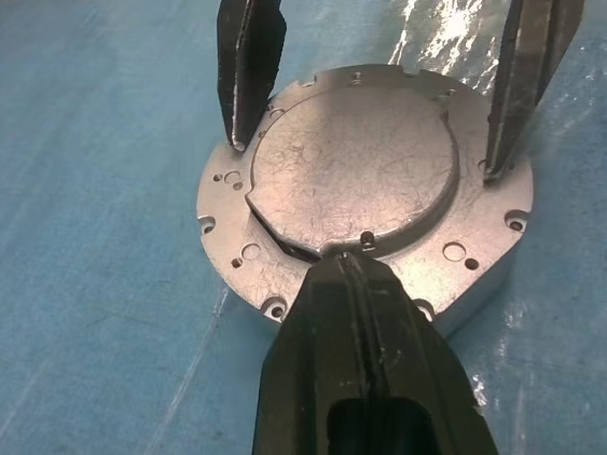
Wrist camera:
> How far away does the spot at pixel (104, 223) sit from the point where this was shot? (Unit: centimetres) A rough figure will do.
19
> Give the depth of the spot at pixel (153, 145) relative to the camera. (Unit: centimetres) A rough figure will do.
21
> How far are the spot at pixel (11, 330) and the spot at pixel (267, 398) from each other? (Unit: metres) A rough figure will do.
0.15
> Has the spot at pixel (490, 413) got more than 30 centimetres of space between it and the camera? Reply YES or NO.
NO.
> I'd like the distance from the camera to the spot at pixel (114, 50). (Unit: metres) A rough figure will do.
0.28
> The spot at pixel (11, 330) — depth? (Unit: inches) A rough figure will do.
7
